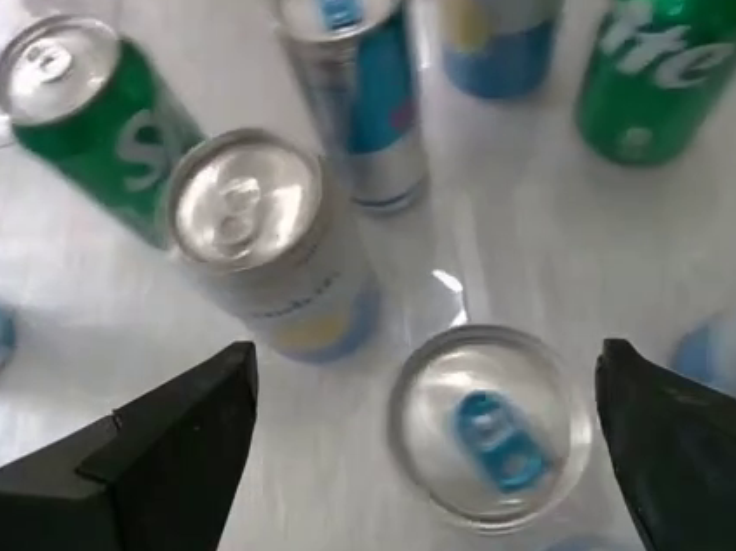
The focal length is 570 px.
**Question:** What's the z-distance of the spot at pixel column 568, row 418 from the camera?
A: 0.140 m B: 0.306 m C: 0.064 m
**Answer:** A

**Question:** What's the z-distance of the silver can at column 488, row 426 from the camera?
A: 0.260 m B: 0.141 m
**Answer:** B

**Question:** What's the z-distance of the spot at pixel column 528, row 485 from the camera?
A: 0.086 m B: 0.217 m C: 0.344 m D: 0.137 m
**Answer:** D

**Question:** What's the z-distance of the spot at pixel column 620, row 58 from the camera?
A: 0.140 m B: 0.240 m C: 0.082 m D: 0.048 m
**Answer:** B

